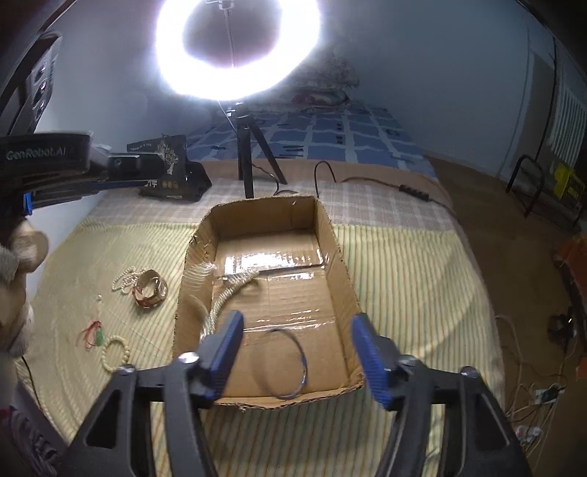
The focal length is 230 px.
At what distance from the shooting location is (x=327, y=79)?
0.795 meters

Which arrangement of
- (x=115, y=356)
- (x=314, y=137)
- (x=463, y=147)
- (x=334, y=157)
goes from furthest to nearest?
1. (x=463, y=147)
2. (x=314, y=137)
3. (x=334, y=157)
4. (x=115, y=356)

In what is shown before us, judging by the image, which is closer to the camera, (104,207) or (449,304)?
(449,304)

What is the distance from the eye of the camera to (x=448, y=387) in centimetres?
6.0

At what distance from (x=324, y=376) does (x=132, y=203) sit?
58.1cm

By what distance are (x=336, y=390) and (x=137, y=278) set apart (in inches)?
13.36

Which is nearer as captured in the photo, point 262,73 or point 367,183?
point 262,73

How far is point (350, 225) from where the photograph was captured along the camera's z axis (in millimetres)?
368

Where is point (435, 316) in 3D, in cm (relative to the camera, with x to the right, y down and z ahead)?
(18.3, 8.1, 24.8)

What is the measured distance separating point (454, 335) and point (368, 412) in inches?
5.90

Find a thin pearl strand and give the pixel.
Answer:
[123,281]

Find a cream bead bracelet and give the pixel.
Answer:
[116,354]

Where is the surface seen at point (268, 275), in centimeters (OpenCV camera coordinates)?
(-3.6, 2.7, 30.1)

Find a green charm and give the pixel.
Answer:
[99, 340]

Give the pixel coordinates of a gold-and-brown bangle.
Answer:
[150, 294]

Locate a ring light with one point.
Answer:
[239,48]

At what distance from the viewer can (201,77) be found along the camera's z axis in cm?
26.6

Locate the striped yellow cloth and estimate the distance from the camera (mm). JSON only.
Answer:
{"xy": [404, 279], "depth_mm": 290}

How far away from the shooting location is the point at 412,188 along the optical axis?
440 millimetres

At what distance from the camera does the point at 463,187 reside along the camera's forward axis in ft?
3.737

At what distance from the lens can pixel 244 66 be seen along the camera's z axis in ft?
0.838

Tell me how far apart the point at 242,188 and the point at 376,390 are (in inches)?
18.26

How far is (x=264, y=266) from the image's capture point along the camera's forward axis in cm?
30.9
